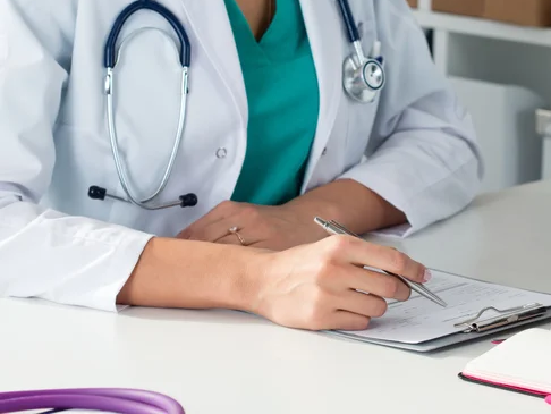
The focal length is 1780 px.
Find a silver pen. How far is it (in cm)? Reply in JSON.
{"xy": [408, 282], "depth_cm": 147.2}
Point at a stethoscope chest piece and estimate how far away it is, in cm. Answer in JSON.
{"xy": [363, 77], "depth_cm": 182.0}
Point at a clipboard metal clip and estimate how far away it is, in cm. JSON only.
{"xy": [502, 318], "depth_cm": 145.3}
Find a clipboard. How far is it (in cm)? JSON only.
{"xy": [474, 324], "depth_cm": 143.5}
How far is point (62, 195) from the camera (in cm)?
170.6
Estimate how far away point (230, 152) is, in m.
1.719
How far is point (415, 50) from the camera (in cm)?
194.9
